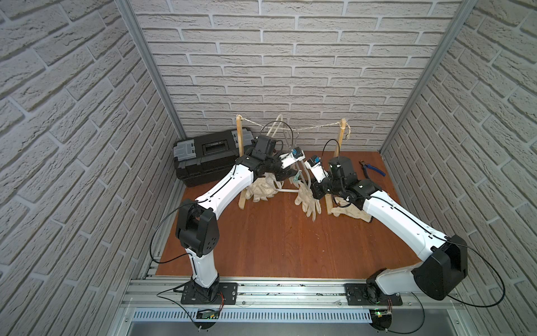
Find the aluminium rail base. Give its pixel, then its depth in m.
(297, 307), 0.732 m
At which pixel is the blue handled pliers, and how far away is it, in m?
(364, 167), 1.139 m
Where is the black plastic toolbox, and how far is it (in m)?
(203, 161), 0.950 m
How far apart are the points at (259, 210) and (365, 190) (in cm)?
54.4
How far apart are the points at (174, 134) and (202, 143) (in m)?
0.219
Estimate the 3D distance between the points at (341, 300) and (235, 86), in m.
1.000
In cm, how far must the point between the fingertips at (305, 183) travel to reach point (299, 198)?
14.0
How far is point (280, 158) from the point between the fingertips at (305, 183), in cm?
15.0
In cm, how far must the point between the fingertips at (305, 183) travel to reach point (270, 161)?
18.4
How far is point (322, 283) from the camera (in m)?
0.797
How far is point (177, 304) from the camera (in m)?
0.716
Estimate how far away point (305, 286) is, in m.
0.786
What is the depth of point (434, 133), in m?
0.859
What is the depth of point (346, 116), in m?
1.092
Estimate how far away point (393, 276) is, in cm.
57.4
